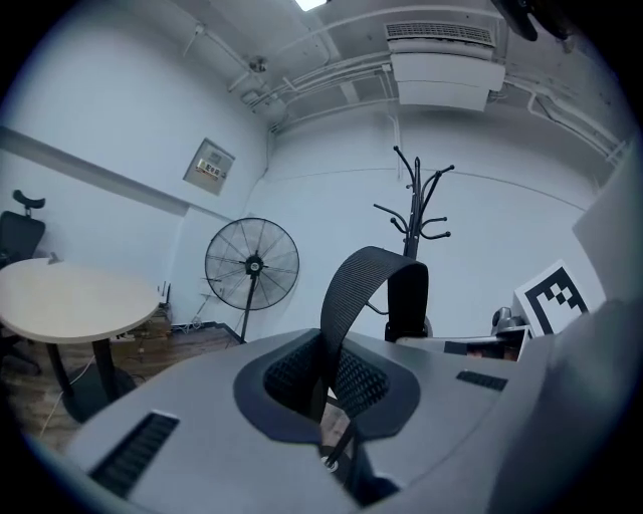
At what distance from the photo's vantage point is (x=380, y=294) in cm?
111.1

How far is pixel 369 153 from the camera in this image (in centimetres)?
137.8

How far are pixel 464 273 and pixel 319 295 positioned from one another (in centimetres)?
119.6

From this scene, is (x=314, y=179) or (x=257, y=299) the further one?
(x=314, y=179)

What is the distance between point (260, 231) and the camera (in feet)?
4.11

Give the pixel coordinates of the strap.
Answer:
[352,291]

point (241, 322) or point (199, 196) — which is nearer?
point (199, 196)

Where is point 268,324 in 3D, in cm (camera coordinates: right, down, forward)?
(-60.9, 76.6, 157.3)

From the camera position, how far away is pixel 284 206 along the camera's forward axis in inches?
68.22

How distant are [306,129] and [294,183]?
39.52 inches

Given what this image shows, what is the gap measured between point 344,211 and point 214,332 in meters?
2.37

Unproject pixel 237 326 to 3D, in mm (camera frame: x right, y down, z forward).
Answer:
(-1178, 968, 1831)

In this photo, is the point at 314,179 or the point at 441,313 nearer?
the point at 441,313

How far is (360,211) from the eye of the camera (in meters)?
1.32

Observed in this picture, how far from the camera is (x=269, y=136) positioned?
198.4 cm

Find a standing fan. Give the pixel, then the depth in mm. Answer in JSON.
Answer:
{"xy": [250, 266], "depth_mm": 1259}

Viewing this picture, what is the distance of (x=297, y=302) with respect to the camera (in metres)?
1.45

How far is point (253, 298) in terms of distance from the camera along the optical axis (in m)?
1.37

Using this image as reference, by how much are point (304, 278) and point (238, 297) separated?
2.199 feet
